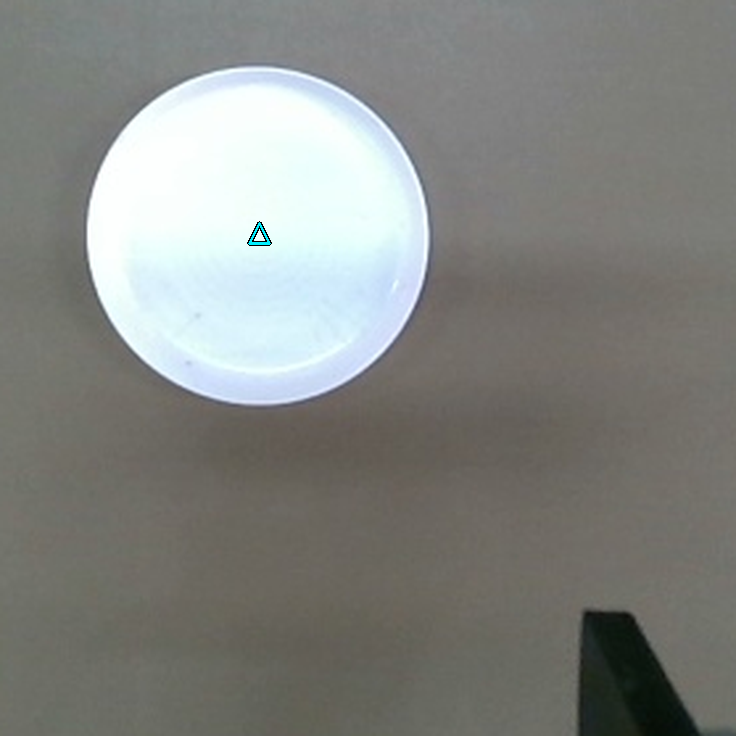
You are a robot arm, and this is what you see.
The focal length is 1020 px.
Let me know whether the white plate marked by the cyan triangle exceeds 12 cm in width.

yep

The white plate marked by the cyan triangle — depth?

roughly 56.6 cm

